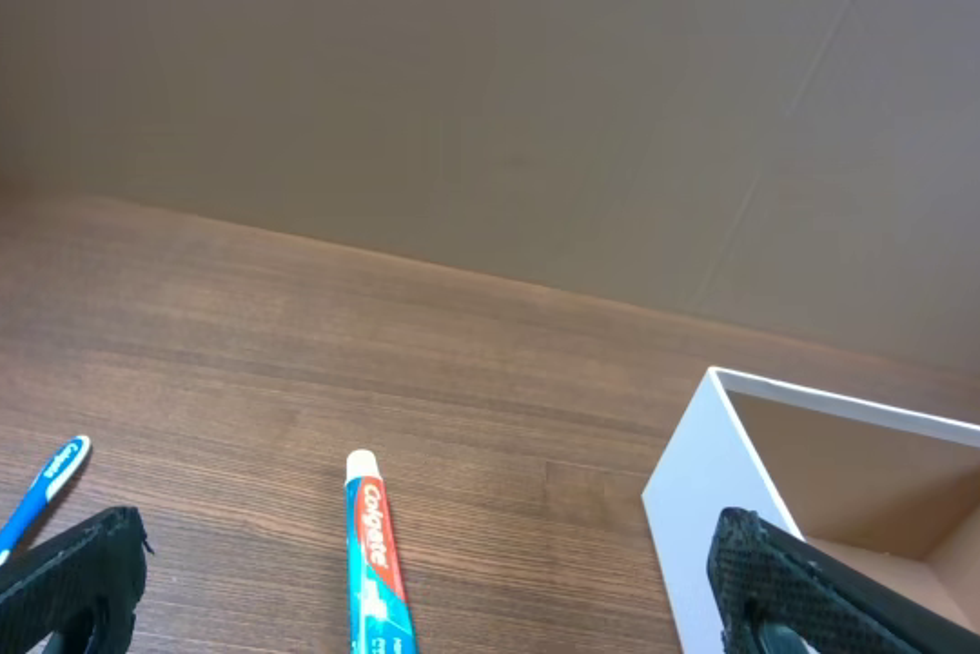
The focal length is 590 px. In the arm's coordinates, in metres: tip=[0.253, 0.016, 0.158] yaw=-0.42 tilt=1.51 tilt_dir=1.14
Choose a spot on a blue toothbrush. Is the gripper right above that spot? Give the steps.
Blue toothbrush: pixel (26, 509)
Going straight down, the gripper lands: below the image
Error right in the image: about -0.159 m
Error up in the image: about 0.126 m
Image right, in the arm's axes = (cos(yaw), sin(yaw)) = (cos(-0.42), sin(-0.42)) = (0.913, -0.408)
Image up, in the arm's axes = (-sin(yaw), cos(yaw)) = (0.408, 0.913)
Move = error right * image right + error up * image up = -0.159 * (0.913, -0.408) + 0.126 * (0.408, 0.913) = (-0.094, 0.180) m
Goal = tip + move = (0.253, 0.016) + (-0.094, 0.180) = (0.159, 0.196) m
Distance to move = sqrt((-0.094)^2 + 0.180^2) = 0.203 m
Lined up (within 0.02 m)? 0.203 >= 0.02, so no
